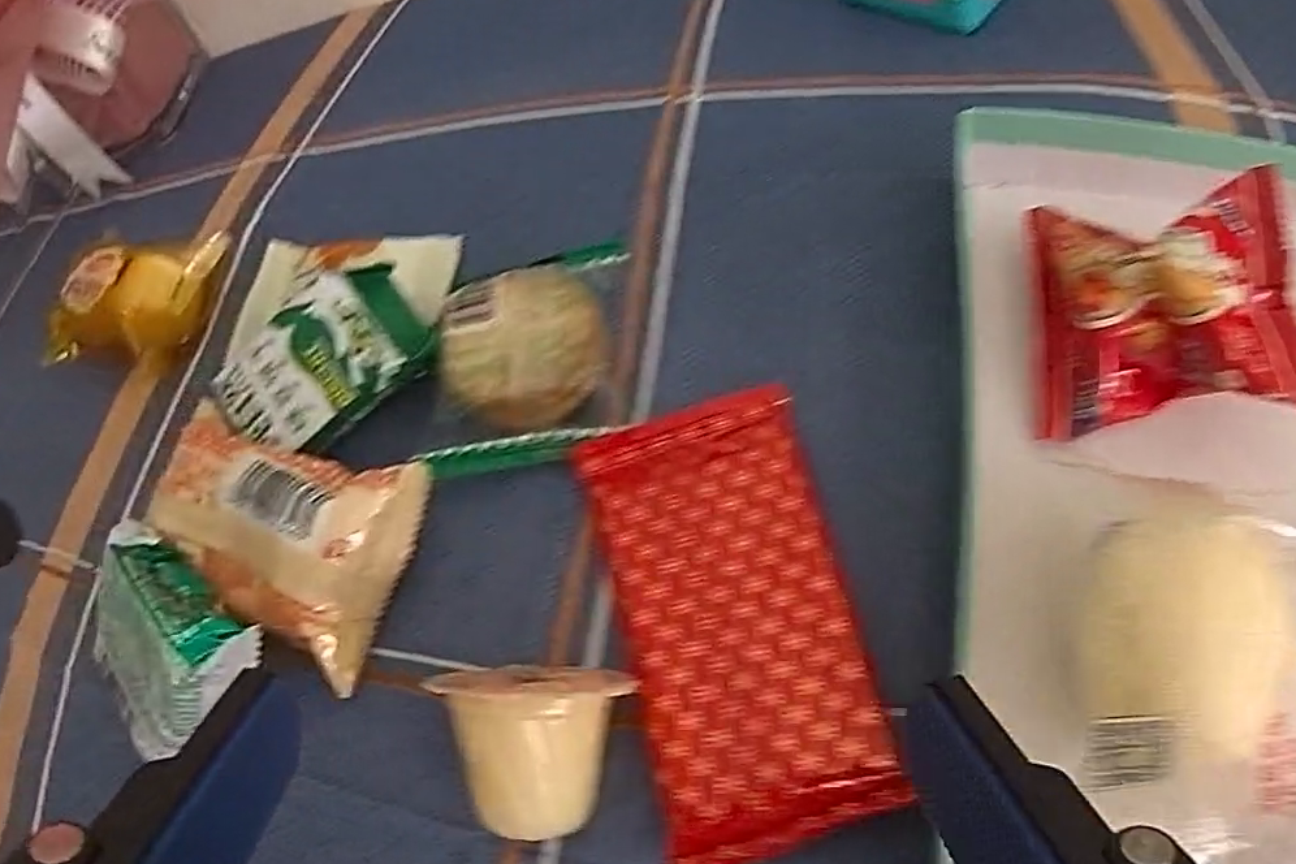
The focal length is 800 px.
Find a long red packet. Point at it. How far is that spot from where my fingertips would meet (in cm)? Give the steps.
Where the fingertips would meet: at (598, 671), depth ≈ 12.9 cm
Long red packet: at (763, 713), depth ≈ 17.2 cm
Ahead = object depth - fingertip depth = 17.2 - 12.9 = 4.3 cm
Right of the fingertips ≈ 3.8 cm
Down from the fingertips ≈ 2.3 cm
Straight-line distance = sqrt(ahead^2 + right^2 + down^2) = sqrt(4.3^2 + 3.8^2 + 2.3^2) = 6.2 cm
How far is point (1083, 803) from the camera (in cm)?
7.2
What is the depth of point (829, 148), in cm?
26.2
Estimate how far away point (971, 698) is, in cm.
9.6
